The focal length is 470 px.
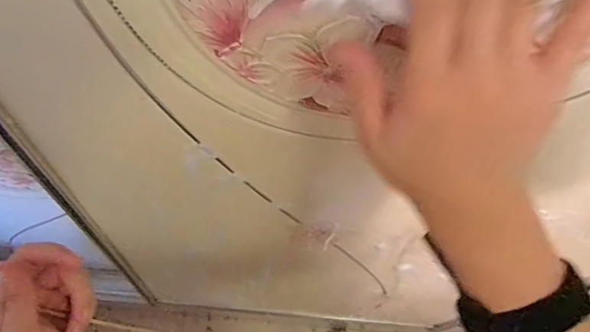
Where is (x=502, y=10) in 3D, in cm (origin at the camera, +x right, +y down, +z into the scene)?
(8.5, -6.6, 22.5)

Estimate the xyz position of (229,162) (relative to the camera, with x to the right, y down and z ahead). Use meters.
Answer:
(-0.060, -0.003, 0.410)

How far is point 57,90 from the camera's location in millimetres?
300

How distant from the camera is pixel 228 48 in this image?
0.273 metres

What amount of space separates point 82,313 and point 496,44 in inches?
11.62

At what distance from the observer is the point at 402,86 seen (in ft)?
0.803

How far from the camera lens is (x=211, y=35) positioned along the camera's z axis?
264 millimetres

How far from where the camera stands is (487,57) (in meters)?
0.234

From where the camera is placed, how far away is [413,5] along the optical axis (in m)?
0.230

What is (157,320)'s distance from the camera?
4.096 feet

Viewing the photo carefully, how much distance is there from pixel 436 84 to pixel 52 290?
27.0 centimetres

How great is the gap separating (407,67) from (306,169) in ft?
0.629

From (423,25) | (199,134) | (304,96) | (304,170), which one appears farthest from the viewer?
(304,170)

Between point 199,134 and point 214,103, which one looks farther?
point 199,134

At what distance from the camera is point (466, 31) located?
229 mm

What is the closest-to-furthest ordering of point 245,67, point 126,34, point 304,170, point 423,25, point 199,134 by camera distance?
1. point 423,25
2. point 126,34
3. point 245,67
4. point 199,134
5. point 304,170

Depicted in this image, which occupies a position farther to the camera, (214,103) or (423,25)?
(214,103)

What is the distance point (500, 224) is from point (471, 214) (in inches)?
0.57

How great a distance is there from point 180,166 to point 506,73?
26.5 cm

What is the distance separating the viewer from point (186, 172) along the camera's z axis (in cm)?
42.1

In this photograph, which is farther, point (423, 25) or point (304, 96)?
point (304, 96)

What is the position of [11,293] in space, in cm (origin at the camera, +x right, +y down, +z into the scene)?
(-19.2, 8.6, 28.7)
